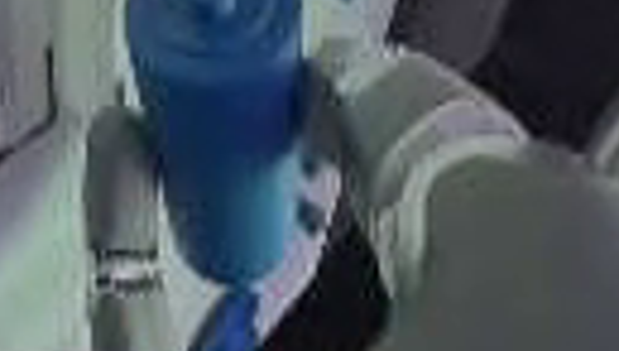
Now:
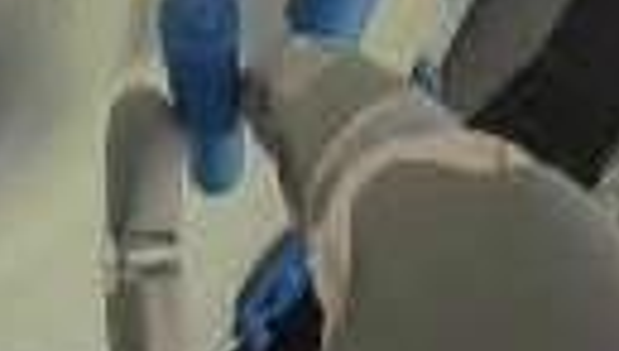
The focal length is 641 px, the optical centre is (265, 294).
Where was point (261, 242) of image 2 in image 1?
[185, 322]
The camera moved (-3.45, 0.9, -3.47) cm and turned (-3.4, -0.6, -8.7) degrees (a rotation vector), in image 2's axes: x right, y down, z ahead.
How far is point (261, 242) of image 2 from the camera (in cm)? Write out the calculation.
In image 1: (185, 322)
Lens distortion: too large to triangulate
Estimated depth ≈ 35.7 cm
